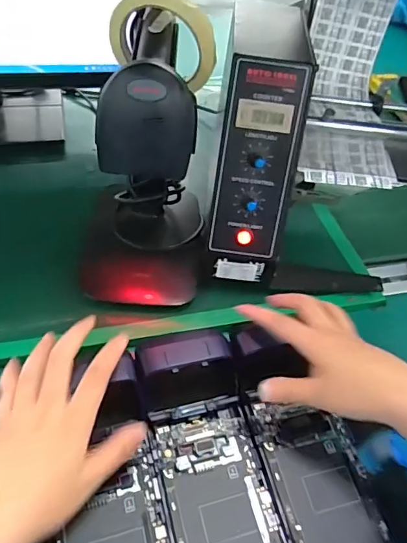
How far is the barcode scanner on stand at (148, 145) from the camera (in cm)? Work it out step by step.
Edge pixels: (167, 0), (136, 305)
True size ≈ 29.2 cm
Apparent size = √((167 - 136)² + (305 - 0)²) = 307 px
Focal length ≈ 460 px
Distance from the camera = focal length · true size / apparent size = 460 · 29.2 / 307 = 43.8 cm
